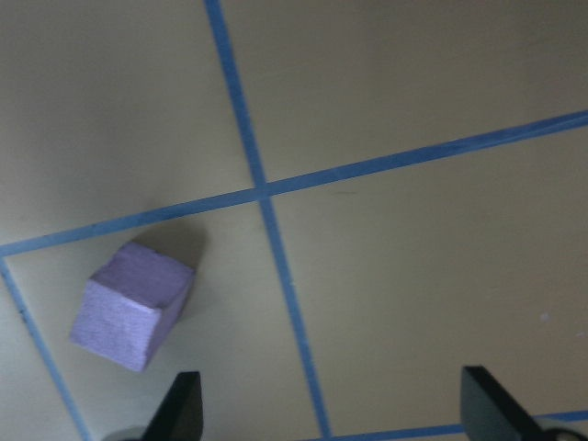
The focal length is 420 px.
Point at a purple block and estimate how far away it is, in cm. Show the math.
Location: (135, 294)
Endpoints: (106, 357), (154, 251)
Apparent span = sqrt((154 - 106)^2 + (357 - 251)^2) = 116 px
True span: about 8.3 cm
Depth = focal length * true span / apparent span = 420 * 8.3 / 116 = 30.1 cm
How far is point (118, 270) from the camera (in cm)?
30.2
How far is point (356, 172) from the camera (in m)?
0.296
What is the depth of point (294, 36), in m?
0.270
